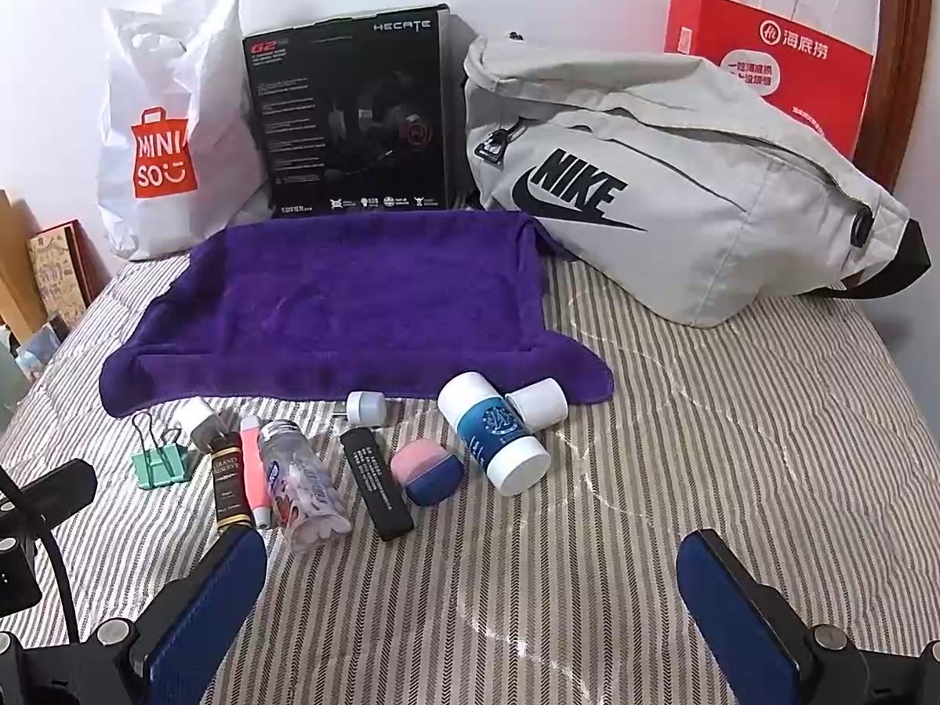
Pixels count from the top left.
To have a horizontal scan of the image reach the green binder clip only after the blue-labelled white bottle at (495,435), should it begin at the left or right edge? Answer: right
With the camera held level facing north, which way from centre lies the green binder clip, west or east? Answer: west
